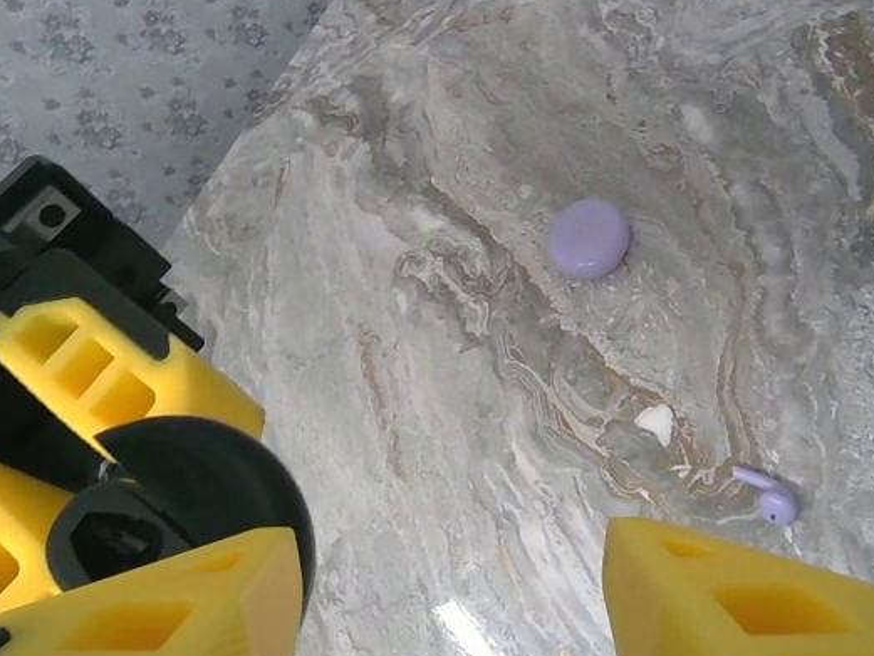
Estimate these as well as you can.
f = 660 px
Input: The round lilac disc at pixel (589, 235) stays still: does the gripper need to go right to line up with it?
1. Yes 2. No
Output: 1
Input: Toward the round lilac disc at pixel (589, 235), does the lilac earbud at pixel (769, 497) need to move up or down in the image?
1. up 2. down
Output: 1
Input: Someone wants to drag the round lilac disc at pixel (589, 235) to the lilac earbud at pixel (769, 497). Do they drag it right or left in the picture?
1. right 2. left
Output: 1
